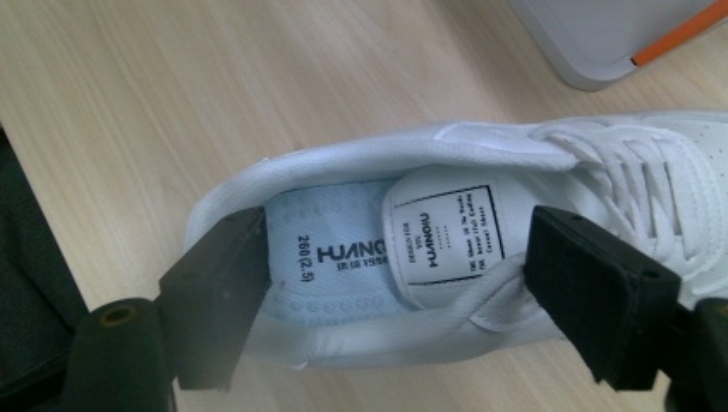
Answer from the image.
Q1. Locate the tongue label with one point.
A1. 447,227

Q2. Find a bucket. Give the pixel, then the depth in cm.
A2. no bucket in this image

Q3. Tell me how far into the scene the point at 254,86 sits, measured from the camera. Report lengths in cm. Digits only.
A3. 22.8

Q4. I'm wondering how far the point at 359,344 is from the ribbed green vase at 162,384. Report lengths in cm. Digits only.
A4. can't see any ribbed green vase

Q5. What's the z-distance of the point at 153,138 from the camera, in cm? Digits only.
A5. 22.5

